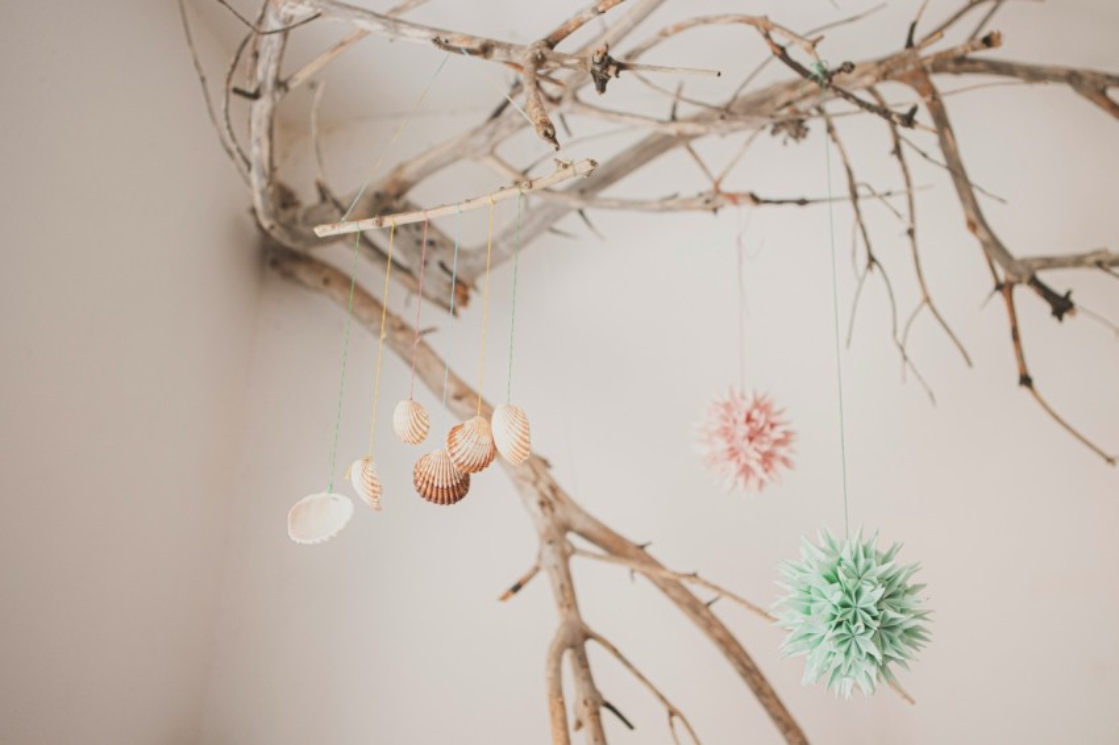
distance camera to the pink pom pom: 61.6 centimetres
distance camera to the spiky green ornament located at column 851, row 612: 49.1 centimetres
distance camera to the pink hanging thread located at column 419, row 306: 65.1 centimetres
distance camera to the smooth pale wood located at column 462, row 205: 53.3 centimetres
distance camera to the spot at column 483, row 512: 81.0 centimetres
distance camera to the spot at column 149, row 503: 72.3 centimetres
